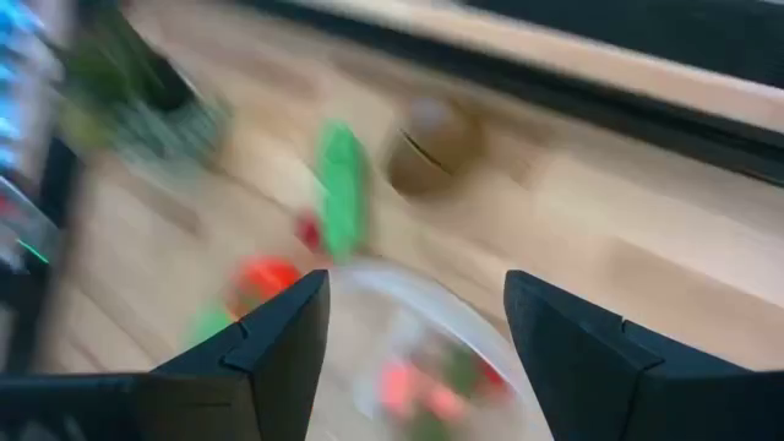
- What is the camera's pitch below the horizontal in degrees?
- 64°
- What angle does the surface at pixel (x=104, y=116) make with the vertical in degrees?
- 55°
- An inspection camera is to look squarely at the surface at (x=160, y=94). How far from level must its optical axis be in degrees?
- 4°
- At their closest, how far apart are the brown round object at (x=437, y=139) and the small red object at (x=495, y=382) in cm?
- 9.9 centimetres
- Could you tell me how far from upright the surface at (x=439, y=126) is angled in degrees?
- 76°
